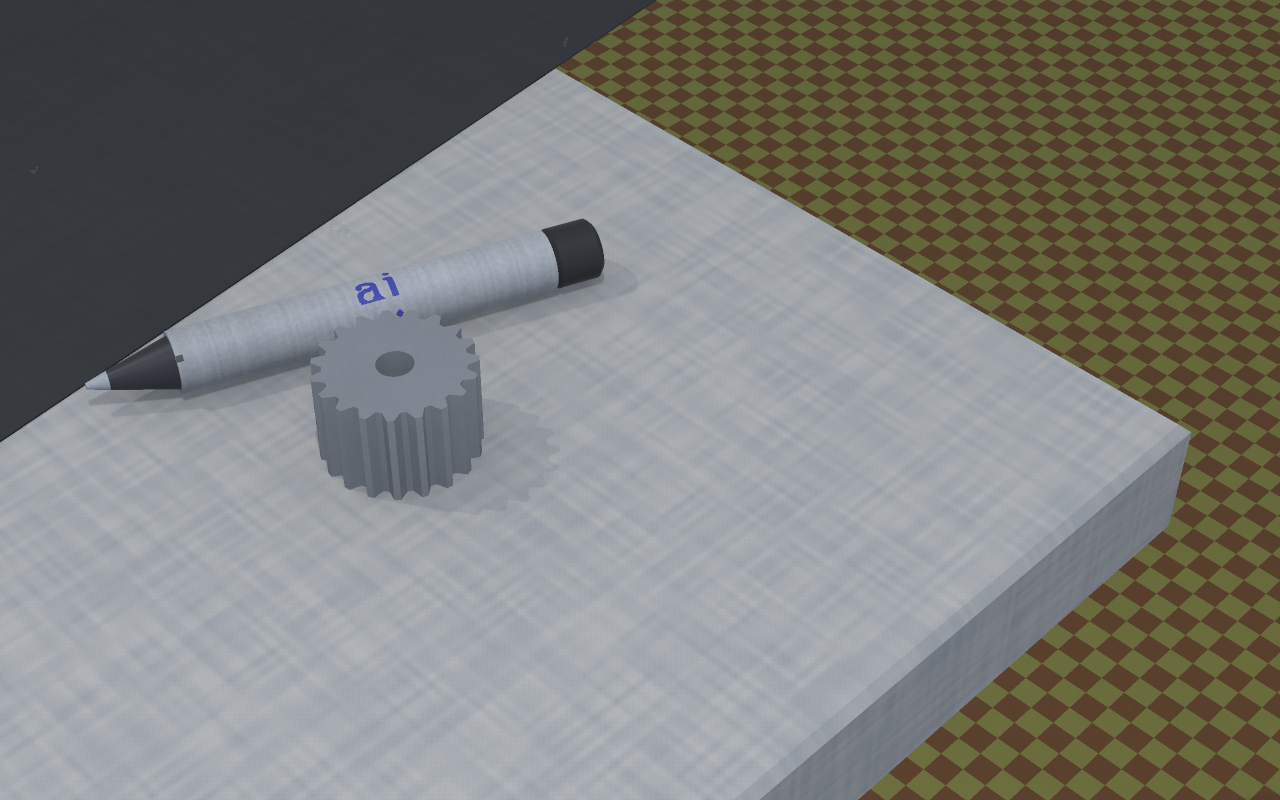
Could you check which is nearer to the camera, point x=356, y=254 or the gear at x=398, y=404? Answer in JSON. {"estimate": "gear at x=398, y=404"}
Work out how far point x=446, y=390 is from point x=500, y=224. Give it in inches. Round it. Answer in JSON. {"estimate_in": 3}
Compute the depth of point x=327, y=281 in camera coordinates. Give it in inches. Round it. Answer in JSON. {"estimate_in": 17}
Is point x=353, y=377 nearer the camera than point x=500, y=224 is? Answer in JSON. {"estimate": true}
I need to know which of point x=446, y=390 and point x=721, y=86 is farther from the camera. Answer in JSON. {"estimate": "point x=721, y=86"}
Compute the depth of point x=1007, y=790 in camera coordinates. Give it in inches. Round it. Answer in JSON. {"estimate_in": 51}
